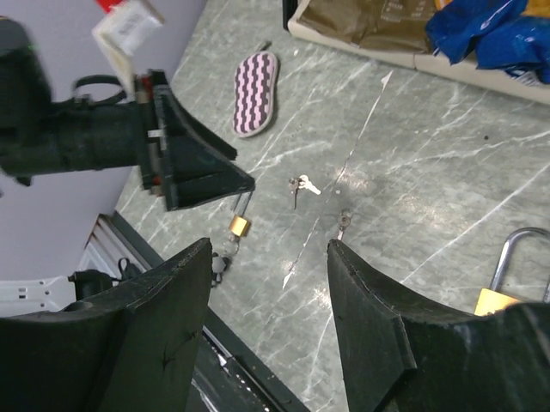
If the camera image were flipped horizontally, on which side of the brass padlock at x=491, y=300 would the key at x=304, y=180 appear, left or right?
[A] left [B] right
B
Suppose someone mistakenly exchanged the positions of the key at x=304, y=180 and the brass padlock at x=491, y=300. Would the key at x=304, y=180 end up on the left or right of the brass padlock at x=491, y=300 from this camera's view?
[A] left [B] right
B
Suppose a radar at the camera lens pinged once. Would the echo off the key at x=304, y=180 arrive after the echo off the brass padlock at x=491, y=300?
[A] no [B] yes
B
